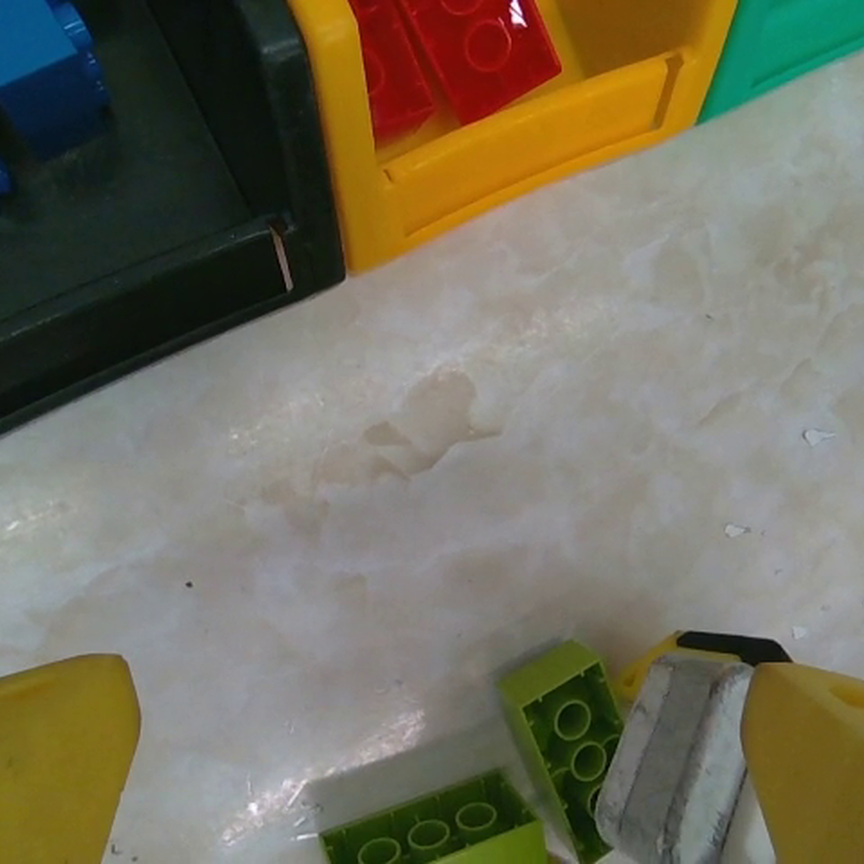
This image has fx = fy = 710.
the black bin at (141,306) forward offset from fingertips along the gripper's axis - 3.5 in
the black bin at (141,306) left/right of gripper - left
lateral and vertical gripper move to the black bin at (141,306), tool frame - 2.7 in left, 1.1 in up
